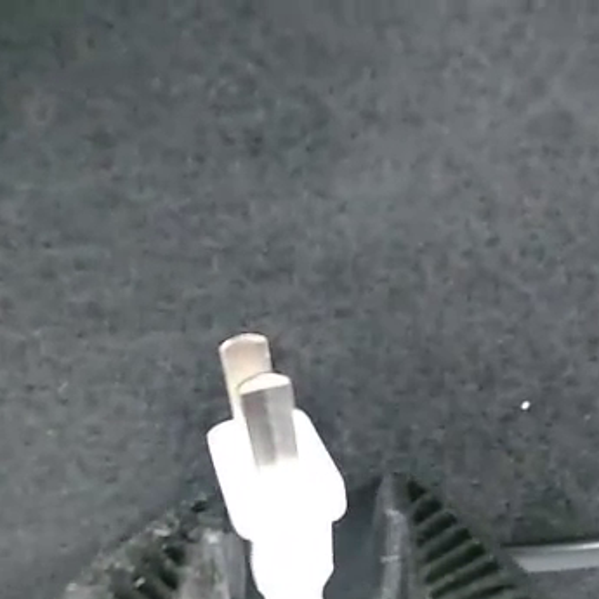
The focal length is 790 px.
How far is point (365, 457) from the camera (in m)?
0.115
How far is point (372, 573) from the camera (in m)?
0.123
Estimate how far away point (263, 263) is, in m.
0.103
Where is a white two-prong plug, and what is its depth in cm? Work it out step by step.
Position in the image: (269, 478)
Opposite edges: (229, 519), (343, 481)
Size in pixels = √((343 − 229)² + (519 − 481)²) = 120 px
Real size ≈ 1.6 cm
Distance = focal length × real size / size in pixels = 790 × 1.6 / 120 = 10.5 cm
